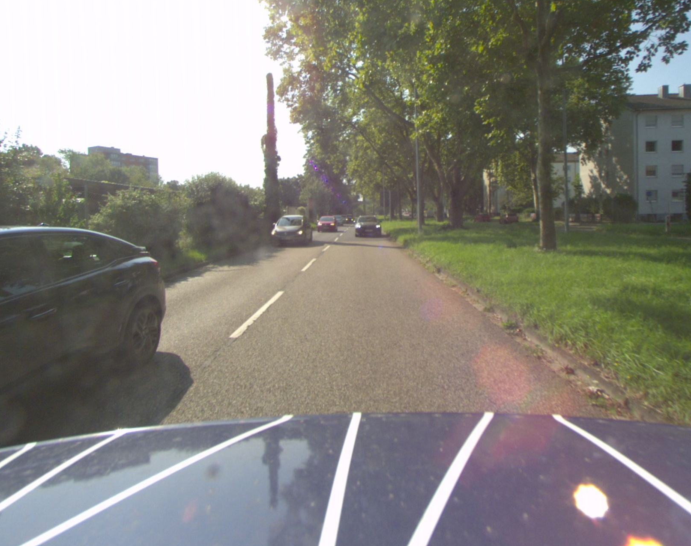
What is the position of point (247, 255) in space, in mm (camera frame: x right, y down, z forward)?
(-4093, -794, 16738)

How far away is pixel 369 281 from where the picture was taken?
967 cm

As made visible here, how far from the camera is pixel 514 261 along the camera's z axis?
29.2 feet

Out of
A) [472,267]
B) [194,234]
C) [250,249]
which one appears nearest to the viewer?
[472,267]

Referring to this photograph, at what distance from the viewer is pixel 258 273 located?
11.7 meters

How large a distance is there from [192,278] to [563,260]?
30.6 ft

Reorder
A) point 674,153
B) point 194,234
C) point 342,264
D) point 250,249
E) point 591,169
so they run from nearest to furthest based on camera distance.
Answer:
point 342,264
point 194,234
point 250,249
point 674,153
point 591,169

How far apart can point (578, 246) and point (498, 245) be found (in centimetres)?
213

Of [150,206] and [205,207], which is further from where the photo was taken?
[205,207]

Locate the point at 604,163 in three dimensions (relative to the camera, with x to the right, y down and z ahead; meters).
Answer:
(33.01, -13.84, 46.96)

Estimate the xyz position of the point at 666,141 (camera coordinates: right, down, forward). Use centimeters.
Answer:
(3559, -1440, 4037)

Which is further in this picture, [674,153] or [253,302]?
[674,153]

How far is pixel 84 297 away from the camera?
140 inches

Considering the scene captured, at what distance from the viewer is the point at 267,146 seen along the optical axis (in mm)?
25632

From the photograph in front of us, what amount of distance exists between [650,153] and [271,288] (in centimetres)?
4948

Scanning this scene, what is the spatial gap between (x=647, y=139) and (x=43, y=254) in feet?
177

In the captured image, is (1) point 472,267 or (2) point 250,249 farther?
(2) point 250,249

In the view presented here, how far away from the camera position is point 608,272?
271 inches

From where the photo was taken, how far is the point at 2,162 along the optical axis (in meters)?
6.61

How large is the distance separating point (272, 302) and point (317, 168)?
64.0 m

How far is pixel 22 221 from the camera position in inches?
297

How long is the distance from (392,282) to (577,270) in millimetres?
3568

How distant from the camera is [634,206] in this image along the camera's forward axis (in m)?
39.4
